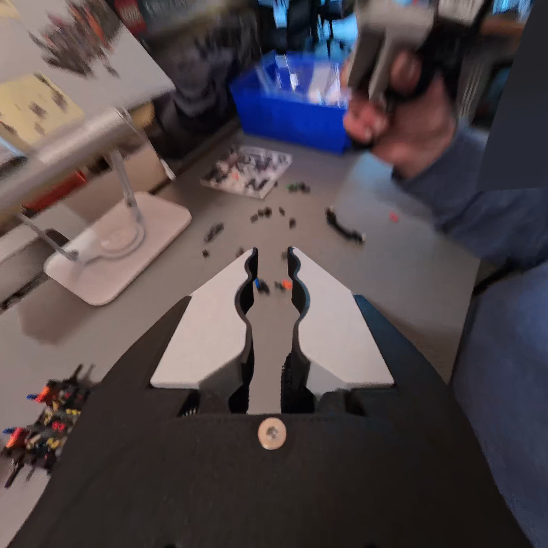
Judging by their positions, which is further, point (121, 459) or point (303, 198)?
point (303, 198)

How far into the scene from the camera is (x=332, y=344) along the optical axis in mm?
73

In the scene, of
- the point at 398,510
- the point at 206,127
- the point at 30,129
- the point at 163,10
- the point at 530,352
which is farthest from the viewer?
the point at 206,127

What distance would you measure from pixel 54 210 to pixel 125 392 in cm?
61.7

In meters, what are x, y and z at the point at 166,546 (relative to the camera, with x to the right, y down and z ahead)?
(-0.017, 0.043, 0.036)

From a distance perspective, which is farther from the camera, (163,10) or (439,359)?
(163,10)

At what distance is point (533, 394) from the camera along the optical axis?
0.188 meters

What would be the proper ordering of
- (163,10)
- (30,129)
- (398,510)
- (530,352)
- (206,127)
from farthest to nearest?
(206,127), (163,10), (30,129), (530,352), (398,510)

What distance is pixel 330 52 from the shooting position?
2715 millimetres

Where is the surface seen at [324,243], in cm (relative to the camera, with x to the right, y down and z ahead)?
(8.4, -5.1, 38.3)

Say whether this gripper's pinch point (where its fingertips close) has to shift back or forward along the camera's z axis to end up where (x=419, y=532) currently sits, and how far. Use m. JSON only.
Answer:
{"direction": "back", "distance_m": 0.114}

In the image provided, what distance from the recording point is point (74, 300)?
36.0 cm

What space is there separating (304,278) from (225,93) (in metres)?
0.665

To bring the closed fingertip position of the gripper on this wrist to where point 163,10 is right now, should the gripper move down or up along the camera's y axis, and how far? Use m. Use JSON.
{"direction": "up", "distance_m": 0.438}

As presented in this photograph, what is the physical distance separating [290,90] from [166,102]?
0.318m

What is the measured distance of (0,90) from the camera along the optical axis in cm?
24.1

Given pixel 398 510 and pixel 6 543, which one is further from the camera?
pixel 6 543

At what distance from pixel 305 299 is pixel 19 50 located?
42.3 centimetres

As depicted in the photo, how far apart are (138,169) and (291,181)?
0.364 metres

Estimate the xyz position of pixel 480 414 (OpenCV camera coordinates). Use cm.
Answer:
(19.4, 13.2, 21.6)

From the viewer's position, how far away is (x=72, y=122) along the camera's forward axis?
0.272m

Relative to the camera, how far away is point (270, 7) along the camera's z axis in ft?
5.927

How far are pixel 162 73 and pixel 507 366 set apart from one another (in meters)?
0.579

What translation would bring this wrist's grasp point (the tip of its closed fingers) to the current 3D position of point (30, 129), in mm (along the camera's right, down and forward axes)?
(-266, -142, 99)

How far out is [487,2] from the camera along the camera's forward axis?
209mm

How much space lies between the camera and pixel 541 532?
0.155 meters

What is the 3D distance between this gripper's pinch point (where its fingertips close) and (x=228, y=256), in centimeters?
24.4
